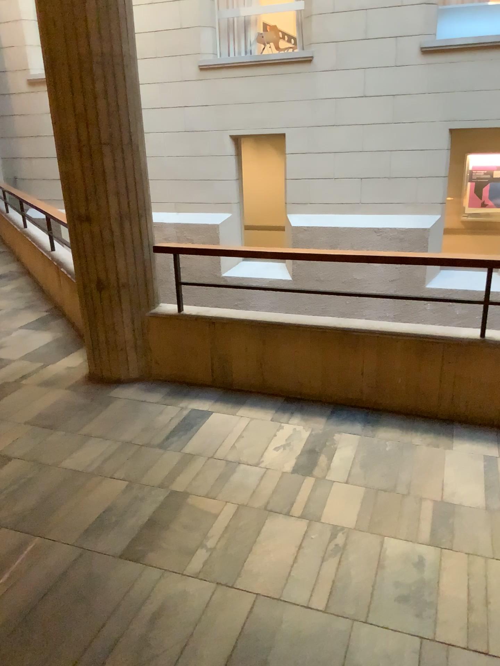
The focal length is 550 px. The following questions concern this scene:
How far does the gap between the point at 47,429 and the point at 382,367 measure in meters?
1.98

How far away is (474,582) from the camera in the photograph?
2.02 m

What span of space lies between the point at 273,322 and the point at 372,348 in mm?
615

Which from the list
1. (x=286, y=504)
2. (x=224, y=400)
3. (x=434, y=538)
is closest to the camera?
(x=434, y=538)

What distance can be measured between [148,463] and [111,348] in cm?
111

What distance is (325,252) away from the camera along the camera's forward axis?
3150 mm

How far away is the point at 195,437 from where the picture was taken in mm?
3057

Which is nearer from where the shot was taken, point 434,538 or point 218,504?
point 434,538

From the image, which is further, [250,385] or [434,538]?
[250,385]

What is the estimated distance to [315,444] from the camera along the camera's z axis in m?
2.94

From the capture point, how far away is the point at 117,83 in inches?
127

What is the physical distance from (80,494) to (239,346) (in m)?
1.36

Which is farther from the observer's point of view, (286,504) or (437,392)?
(437,392)

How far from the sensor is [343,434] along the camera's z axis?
3043 millimetres

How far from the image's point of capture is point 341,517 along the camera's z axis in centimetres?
238

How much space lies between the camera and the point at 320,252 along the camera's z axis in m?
3.16

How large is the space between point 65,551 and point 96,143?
2.22m

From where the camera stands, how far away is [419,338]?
3.10 m

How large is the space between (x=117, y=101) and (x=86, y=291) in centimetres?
116

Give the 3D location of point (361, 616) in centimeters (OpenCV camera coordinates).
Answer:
(39, 100, 190)

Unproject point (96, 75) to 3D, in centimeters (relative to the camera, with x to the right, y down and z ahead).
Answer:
(-86, -141, 311)

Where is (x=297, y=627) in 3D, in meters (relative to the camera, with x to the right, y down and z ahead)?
(0.16, 1.02, 1.87)

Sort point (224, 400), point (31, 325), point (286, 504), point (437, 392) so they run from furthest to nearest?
point (31, 325) > point (224, 400) > point (437, 392) > point (286, 504)
